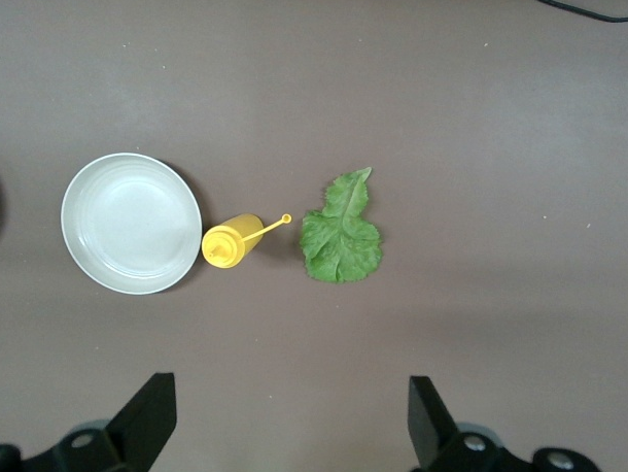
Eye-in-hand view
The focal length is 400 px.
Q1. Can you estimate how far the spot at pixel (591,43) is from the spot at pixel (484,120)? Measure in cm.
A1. Around 16.6 cm, point to point.

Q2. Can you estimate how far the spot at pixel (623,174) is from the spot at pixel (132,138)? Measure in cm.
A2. Around 68.7 cm, point to point.

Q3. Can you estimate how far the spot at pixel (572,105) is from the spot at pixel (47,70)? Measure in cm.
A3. Around 71.8 cm, point to point.

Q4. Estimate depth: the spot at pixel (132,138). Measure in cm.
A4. Depth: 56.2 cm.

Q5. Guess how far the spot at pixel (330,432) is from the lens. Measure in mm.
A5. The spot at pixel (330,432) sits about 624 mm away.

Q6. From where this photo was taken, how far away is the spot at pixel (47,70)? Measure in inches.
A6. The depth is 21.7 in.

